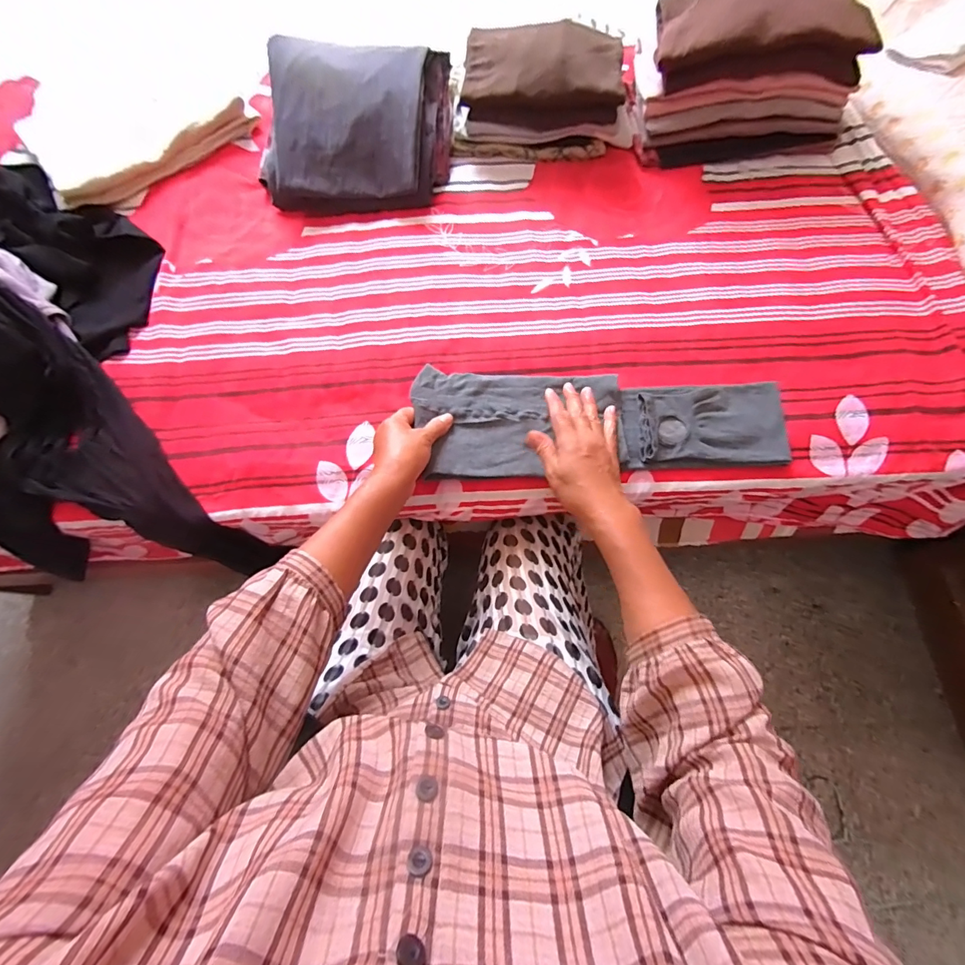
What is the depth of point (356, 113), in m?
0.59
